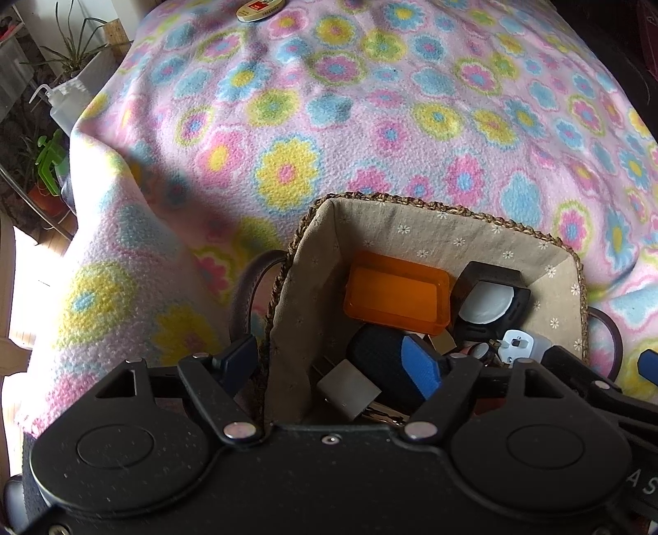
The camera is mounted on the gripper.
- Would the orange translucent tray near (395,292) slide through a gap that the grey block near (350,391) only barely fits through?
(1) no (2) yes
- 1
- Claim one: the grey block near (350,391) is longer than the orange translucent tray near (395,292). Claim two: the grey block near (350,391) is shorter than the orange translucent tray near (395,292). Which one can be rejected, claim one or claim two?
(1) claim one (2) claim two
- 1
